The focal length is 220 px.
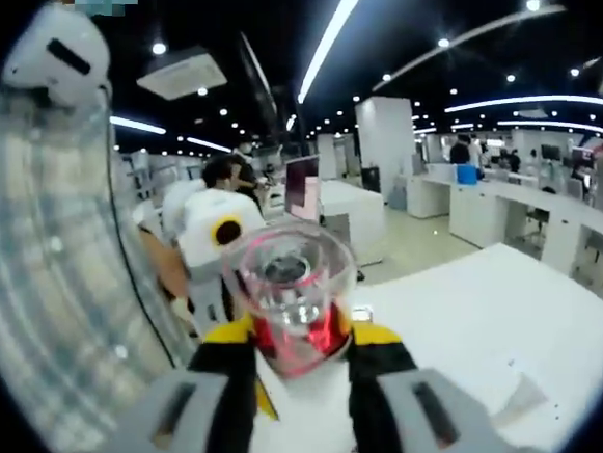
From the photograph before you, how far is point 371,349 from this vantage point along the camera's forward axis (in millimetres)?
79

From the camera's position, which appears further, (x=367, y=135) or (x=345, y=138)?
(x=345, y=138)

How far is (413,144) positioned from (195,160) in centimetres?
565.8

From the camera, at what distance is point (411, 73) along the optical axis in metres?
2.886

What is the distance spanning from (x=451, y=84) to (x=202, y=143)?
6315mm

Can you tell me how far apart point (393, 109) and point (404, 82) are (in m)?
0.747

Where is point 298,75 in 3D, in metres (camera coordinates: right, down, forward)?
(-0.059, -2.593, 3.078)

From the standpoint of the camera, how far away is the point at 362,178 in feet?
15.760

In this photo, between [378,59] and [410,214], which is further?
[410,214]

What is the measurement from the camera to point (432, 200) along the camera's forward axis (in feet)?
10.609

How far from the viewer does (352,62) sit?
2.712m

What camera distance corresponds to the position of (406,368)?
62mm

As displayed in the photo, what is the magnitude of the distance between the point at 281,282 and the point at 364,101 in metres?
5.218

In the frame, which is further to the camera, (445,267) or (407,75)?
(407,75)

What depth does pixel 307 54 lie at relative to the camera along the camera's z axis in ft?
7.915

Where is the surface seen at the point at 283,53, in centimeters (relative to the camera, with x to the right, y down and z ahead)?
(-25.4, -242.4, 232.9)

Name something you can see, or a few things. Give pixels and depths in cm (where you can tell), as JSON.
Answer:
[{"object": "white bench", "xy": [490, 331]}, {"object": "clear cap", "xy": [285, 280]}, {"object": "white bottle", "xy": [295, 307], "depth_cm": 7.7}]

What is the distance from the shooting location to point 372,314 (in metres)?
0.539
